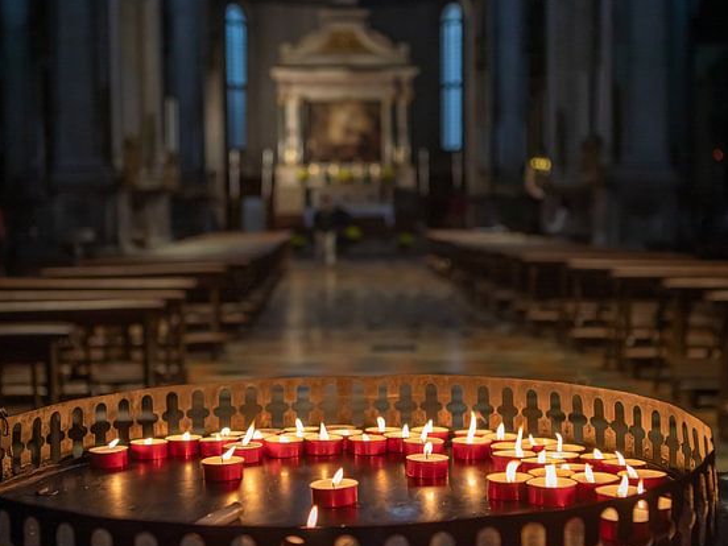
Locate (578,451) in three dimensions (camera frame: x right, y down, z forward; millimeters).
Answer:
(417, 348, 2360)

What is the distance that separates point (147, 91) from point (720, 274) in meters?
13.3

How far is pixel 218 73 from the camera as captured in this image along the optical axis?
33.2 m

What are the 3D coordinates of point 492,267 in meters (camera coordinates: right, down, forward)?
(1.57, -0.07, 14.81)

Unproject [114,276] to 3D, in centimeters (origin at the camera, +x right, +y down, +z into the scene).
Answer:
(-195, 3, 941)

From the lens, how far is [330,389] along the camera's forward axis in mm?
8221

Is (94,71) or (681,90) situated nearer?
(94,71)

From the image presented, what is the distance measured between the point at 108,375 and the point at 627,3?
10.9 metres

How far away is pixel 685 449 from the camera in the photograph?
7.41 feet

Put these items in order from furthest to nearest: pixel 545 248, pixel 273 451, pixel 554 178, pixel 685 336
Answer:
pixel 554 178, pixel 545 248, pixel 685 336, pixel 273 451

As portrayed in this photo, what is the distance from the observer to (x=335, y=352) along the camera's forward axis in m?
10.6

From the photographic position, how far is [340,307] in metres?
15.2

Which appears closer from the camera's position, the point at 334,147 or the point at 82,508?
the point at 82,508

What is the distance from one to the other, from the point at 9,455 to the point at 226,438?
1.41ft

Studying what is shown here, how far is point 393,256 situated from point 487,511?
27.2 m

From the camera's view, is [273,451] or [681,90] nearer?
[273,451]

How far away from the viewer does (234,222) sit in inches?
1294

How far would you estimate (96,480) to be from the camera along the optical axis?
2190 millimetres

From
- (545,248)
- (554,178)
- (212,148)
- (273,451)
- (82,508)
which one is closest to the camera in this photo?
(82,508)

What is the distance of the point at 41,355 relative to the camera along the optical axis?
15.6 ft

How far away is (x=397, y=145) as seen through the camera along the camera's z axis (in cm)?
3520

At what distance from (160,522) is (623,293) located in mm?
7917

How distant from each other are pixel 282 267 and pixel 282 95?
13.4m
